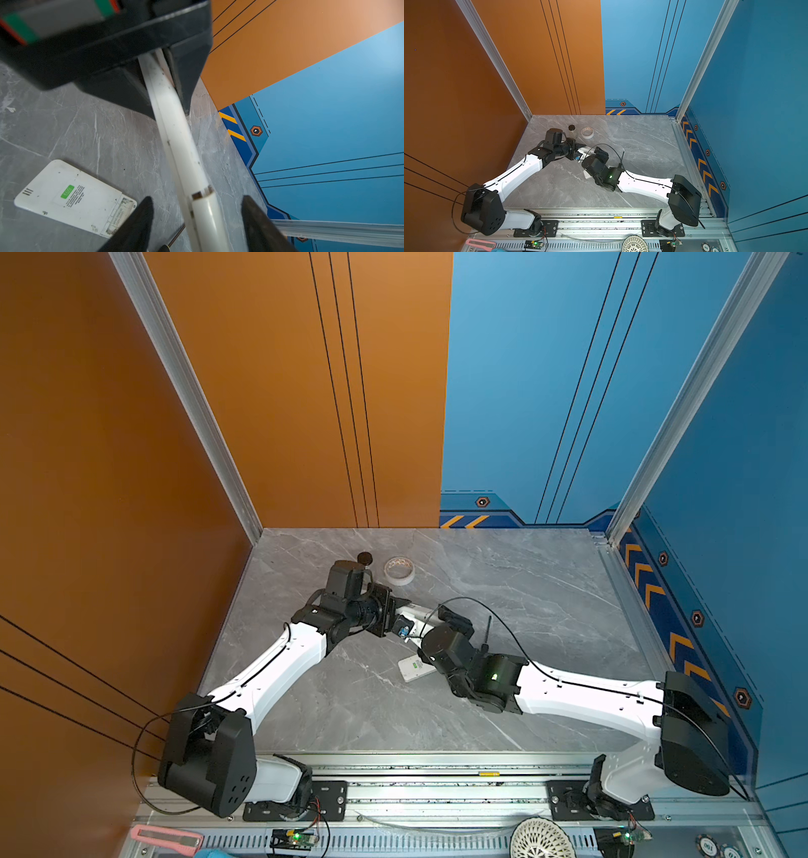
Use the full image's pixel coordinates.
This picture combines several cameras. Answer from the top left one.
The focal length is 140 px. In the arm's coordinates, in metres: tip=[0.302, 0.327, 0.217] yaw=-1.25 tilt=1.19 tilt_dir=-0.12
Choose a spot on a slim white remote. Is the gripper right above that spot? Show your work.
Slim white remote: at (174, 131)
Where the gripper would land: (99, 208)
Gap right in the picture ≈ -0.037 m (measured in the arm's xy plane; from this camera angle, the point appears right of the landing spot)
Gap up in the picture ≈ 0.030 m
Picture right, in the arm's axes = (cos(yaw), sin(yaw)) = (cos(-1.25), sin(-1.25)) = (0.315, -0.949)
Picture up, in the arm's axes = (-sin(yaw), cos(yaw)) = (0.949, 0.315)
Move = gap right × picture right + gap up × picture up = -0.037 × (0.315, -0.949) + 0.030 × (0.949, 0.315) = (0.017, 0.045) m
New position = tip + move = (0.302, 0.327) + (0.017, 0.045) = (0.319, 0.372) m
Distance to move = √(0.017² + 0.045²) = 0.048 m
Lined up (within 0.02 m)? 0.048 ≥ 0.02, so no
